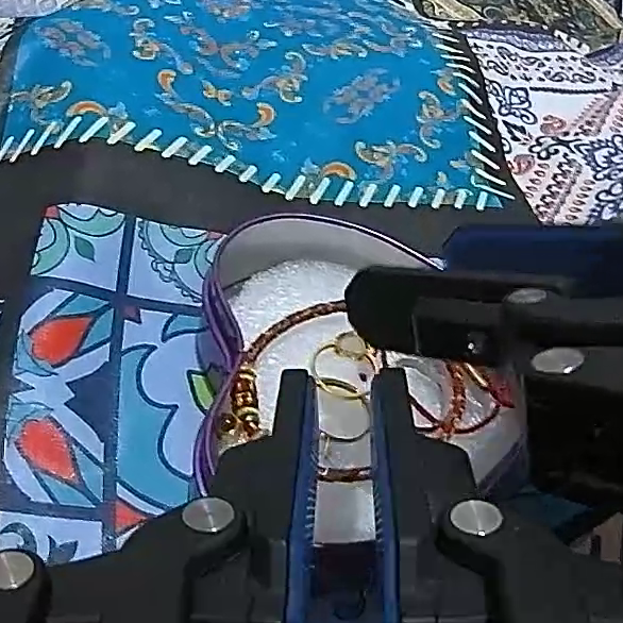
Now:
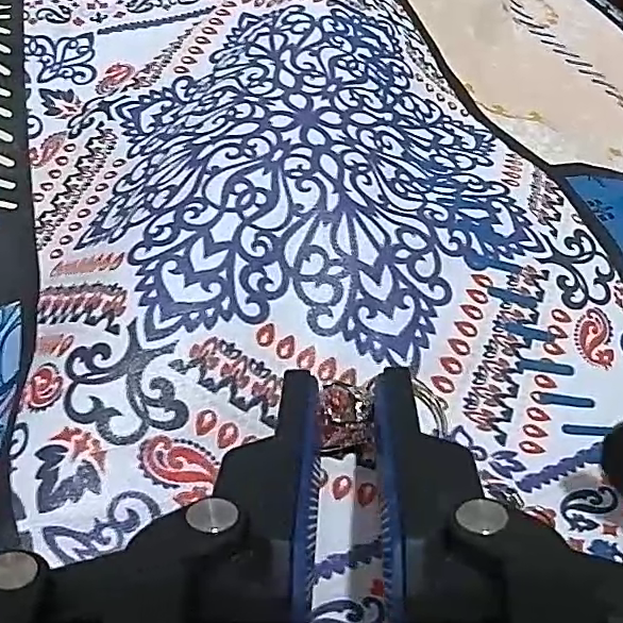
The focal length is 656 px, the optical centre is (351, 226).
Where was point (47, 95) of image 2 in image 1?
[508, 125]
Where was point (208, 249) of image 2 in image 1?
out of view
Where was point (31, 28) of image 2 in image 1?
[486, 73]
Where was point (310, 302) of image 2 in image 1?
out of view
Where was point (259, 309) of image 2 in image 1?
out of view
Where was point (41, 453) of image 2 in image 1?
out of view
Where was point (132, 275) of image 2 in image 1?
out of view
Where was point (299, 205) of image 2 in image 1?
out of view
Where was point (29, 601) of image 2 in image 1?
on the gripper
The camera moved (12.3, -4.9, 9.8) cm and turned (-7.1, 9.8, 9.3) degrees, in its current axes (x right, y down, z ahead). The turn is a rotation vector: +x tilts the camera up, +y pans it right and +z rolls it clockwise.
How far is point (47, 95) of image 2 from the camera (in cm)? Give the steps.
In image 1: (508, 125)
Lens distortion: too large to triangulate
Depth by eye ≈ 21.8 cm
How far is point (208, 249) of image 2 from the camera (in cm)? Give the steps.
In image 1: out of view, so can't triangulate
Depth by eye ≈ 14.5 cm
